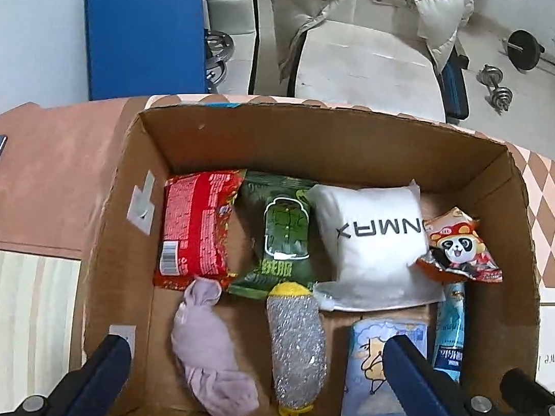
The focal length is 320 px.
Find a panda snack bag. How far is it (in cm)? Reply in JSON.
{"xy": [458, 252], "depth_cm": 21.4}
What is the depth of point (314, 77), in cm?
70.6
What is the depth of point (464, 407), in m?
0.07
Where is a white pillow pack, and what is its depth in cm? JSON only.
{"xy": [374, 237], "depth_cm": 23.7}
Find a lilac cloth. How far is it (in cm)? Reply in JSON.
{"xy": [210, 349], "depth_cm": 23.8}
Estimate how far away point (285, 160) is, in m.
0.28
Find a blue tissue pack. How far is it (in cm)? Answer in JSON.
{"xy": [371, 370], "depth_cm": 23.6}
